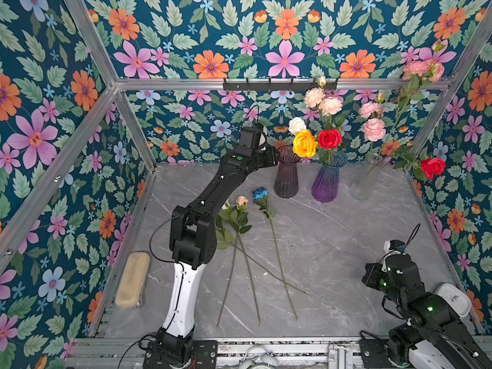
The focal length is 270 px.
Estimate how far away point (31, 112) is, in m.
0.641
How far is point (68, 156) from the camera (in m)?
0.712
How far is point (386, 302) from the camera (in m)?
0.699
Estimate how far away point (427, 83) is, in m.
0.862
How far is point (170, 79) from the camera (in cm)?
94.3
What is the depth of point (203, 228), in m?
0.570
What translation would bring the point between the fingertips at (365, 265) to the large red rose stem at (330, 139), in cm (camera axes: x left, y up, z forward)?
14.1, 36.6, -13.2
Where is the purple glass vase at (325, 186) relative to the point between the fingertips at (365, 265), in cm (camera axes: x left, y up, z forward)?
8.0, 24.8, 19.4
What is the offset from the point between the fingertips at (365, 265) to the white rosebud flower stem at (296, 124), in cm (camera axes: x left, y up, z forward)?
22.3, 41.7, -8.1
